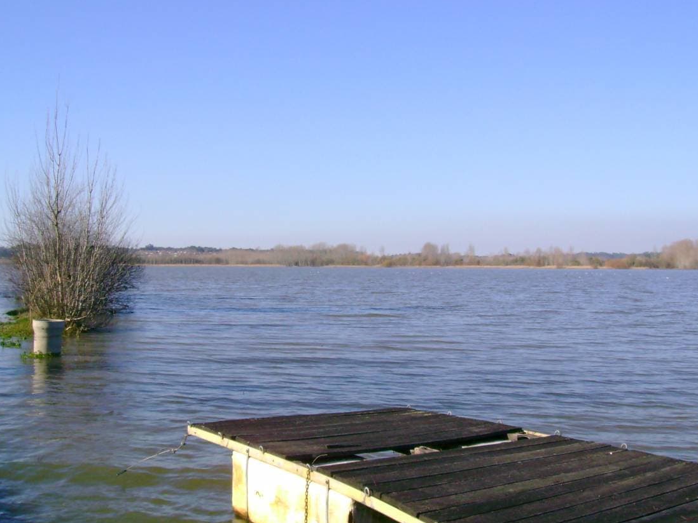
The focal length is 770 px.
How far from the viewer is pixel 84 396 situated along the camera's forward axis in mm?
13907

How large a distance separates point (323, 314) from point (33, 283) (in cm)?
1723

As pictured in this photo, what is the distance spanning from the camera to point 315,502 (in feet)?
20.8

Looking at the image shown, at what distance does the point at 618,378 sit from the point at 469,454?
41.1ft

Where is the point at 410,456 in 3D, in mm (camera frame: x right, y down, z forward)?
(547, 1732, 6771)

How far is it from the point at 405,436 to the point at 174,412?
6.23 m

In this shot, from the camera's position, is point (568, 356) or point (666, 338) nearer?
point (568, 356)

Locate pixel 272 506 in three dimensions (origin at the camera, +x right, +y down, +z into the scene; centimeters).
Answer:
(-71, 226, 701)

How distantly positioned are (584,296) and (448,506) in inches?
2419

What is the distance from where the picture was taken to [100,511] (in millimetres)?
7647

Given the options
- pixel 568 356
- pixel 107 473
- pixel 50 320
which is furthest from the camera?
pixel 568 356

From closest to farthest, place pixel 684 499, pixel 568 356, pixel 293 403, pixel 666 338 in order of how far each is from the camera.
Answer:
pixel 684 499 → pixel 293 403 → pixel 568 356 → pixel 666 338

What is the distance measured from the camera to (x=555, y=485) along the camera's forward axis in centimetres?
584

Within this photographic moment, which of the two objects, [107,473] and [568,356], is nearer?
[107,473]

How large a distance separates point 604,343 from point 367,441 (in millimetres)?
21151

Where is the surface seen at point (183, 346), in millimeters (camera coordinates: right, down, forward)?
(-4999, 2580, 23046)

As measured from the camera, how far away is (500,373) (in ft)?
61.0

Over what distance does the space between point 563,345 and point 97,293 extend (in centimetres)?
1642

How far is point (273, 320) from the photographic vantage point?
112ft

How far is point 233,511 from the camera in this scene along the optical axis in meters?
7.65

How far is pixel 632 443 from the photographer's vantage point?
1133cm

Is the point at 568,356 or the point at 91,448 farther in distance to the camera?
the point at 568,356

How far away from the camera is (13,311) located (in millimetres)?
33193
